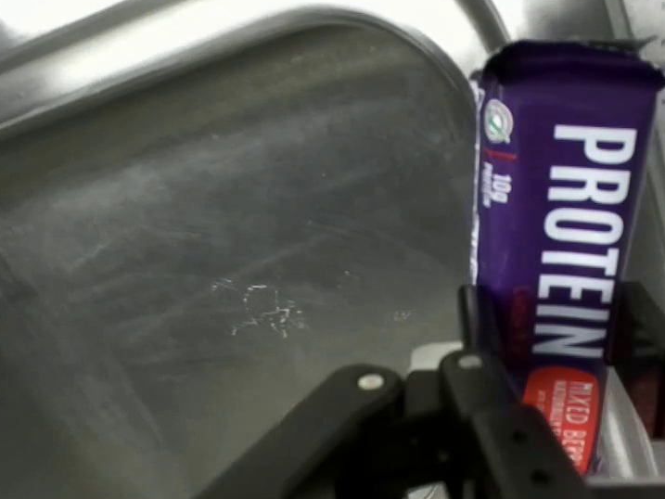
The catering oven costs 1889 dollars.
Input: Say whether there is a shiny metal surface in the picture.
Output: Yes, there is.
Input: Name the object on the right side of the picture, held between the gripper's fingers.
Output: A protein bar
Input: Identify whichever of the purple packet at (569, 235) and the spot at pixel (128, 424) lies farther from the camera.
Output: the spot at pixel (128, 424)
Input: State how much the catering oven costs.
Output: The catering oven costs 1889 dollars.
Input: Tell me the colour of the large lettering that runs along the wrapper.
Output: The large lettering is white.
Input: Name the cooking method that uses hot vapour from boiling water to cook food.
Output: Steaming
